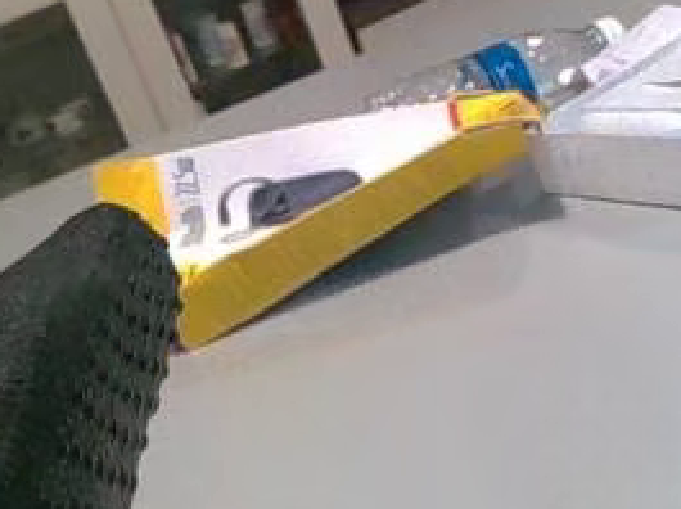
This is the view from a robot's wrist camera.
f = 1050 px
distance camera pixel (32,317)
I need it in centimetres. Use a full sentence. From the viewpoint of this photo, pixel (32,317) is 7.7 cm away.
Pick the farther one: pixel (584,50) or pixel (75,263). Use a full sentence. Comparing pixel (584,50) with pixel (75,263), the object at greater depth is pixel (584,50).
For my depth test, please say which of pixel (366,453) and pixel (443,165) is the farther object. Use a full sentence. Comparing pixel (366,453) with pixel (443,165), the object at greater depth is pixel (443,165).
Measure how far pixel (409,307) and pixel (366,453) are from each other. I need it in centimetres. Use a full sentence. Between pixel (409,307) and pixel (366,453), the distance is 9.5 cm.
